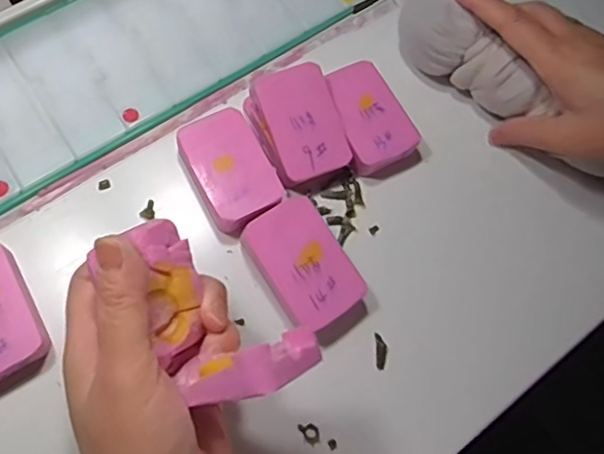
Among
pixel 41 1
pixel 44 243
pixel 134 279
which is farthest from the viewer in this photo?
pixel 41 1

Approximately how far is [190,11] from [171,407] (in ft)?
0.92

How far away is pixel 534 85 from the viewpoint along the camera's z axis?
387mm

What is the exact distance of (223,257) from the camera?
36.6 cm

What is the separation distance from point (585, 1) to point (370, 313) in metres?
0.92

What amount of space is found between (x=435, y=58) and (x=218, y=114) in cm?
15.6

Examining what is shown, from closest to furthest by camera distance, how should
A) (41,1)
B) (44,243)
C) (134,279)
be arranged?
(134,279) < (44,243) < (41,1)

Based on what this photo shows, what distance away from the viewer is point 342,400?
35.5cm

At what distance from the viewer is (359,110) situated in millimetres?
385

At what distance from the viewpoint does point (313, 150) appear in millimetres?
368

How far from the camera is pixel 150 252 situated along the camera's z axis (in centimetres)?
26.1

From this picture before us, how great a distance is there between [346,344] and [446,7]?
227mm

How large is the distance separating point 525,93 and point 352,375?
8.30 inches

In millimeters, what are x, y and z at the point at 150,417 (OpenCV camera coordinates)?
(-61, 73, 234)

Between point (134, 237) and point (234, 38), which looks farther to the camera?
point (234, 38)

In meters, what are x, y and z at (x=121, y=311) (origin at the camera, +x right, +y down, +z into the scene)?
(-0.074, 0.034, 0.234)

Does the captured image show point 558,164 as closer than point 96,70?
No

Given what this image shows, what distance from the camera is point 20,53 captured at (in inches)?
14.52

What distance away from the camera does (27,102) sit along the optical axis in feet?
1.18

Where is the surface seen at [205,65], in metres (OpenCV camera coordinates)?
(-0.070, -0.115, 0.395)

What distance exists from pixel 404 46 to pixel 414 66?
17mm

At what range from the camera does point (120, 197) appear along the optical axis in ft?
1.19

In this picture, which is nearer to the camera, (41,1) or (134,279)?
(134,279)
